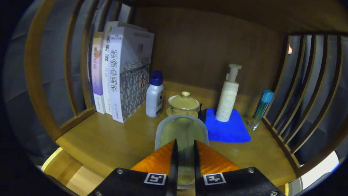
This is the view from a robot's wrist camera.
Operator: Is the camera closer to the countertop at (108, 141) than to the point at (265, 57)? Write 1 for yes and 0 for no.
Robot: 1
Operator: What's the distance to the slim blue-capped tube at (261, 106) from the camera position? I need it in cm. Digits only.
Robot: 29.3
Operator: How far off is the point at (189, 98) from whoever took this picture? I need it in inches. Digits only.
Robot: 13.2
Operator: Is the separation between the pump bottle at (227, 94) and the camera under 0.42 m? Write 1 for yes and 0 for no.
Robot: 1
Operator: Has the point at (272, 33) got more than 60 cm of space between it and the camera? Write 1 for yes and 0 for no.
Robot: 0
